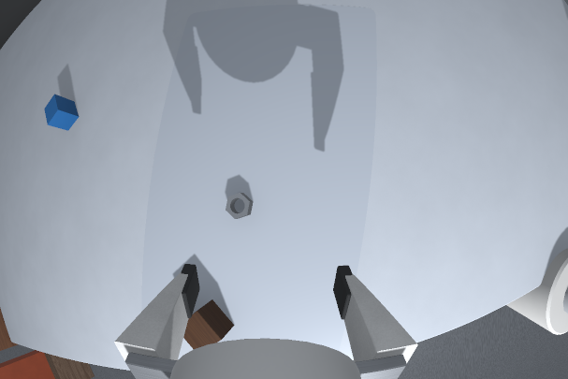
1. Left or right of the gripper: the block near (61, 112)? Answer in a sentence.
In this image, the block near (61, 112) sits on the gripper's left.
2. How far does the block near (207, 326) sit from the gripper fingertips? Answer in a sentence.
The block near (207, 326) lies roughly 93 millimetres from the fingertips.
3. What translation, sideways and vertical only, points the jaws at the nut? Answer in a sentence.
Before approaching the nut, the arm must first move 29 millimetres to the left and 6 millimetres up.
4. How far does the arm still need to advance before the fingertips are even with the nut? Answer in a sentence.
The remaining forward travel before the fingers are even with the nut is 87 millimetres.
